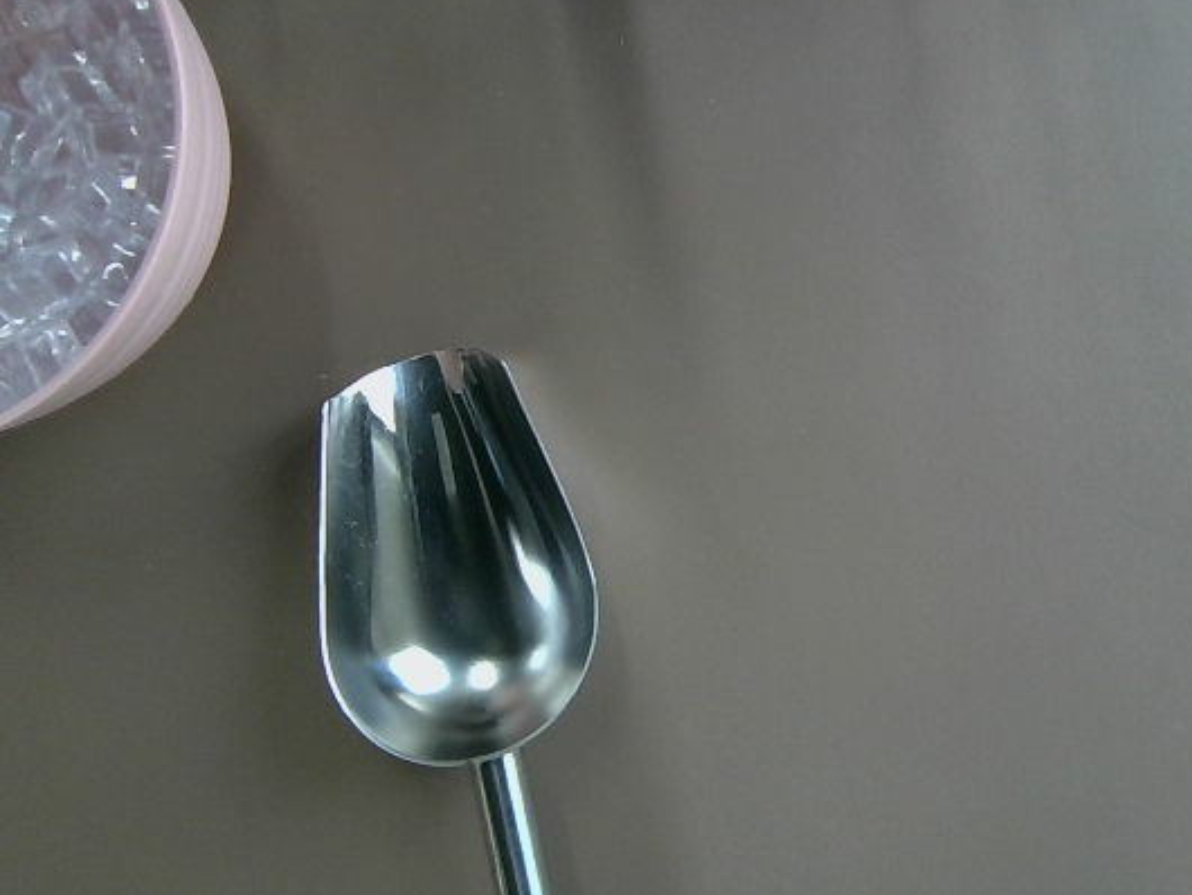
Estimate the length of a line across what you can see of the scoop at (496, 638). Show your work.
Real span ≈ 9.6 cm
Endpoints: (320, 638), (594, 638)
Span in the image = 594 - 320 = 274 px
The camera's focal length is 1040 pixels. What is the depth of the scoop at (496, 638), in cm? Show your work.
Distance from the camera = focal length × real span / span in the image = 1040 × 9.6 / 274 = 36.4 cm
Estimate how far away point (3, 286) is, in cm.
34.5
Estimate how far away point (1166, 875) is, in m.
0.392
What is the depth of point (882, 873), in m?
0.394
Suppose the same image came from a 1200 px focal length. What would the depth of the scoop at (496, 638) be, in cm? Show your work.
Distance from the camera = focal length × real span / span in the image = 1200 × 9.6 / 274 = 42.0 cm
